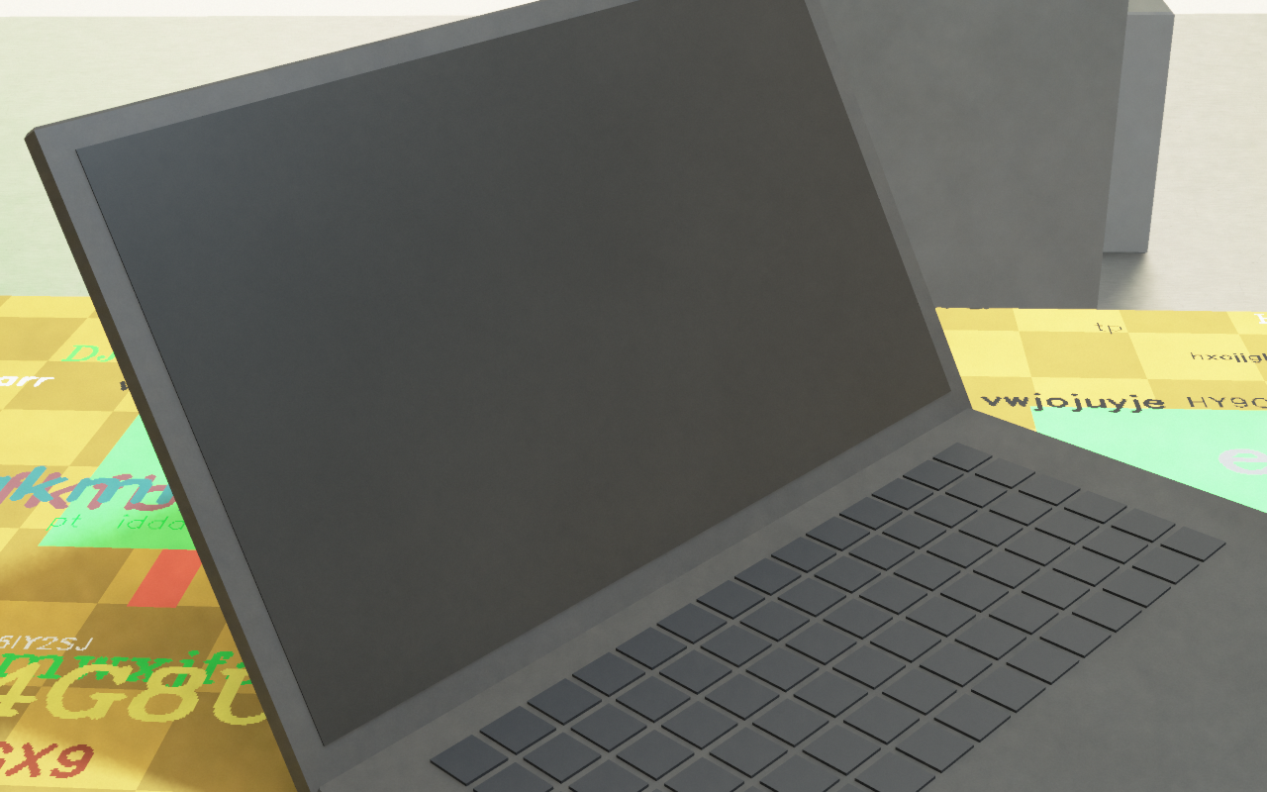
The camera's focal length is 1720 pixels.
Looking at this photo, what's the depth of the laptop near column 629, row 434? -> 57.9 centimetres
What distance is the surface at column 187, row 471 from the camera at? -> 47.9 centimetres
Along the viewing direction, how far away is the surface at column 236, row 249? -> 50.0 centimetres
How far does the surface at column 226, row 640 lie from the point of view of this shot? -> 57.6 centimetres
Between the surface at column 728, row 372 and the surface at column 438, row 20, which is nearer the lens? -> The surface at column 728, row 372
Identify whichever of the surface at column 1039, row 698 and the surface at column 147, row 81 lies farther from the camera. -> The surface at column 147, row 81
If you measured straight from the laptop near column 629, row 434 to the surface at column 1039, row 698 with a ruler, what would you get? -> 15.9 centimetres
Estimate the real-world distance between the surface at column 438, row 20 and the surface at column 728, row 372. -> 448.2 centimetres
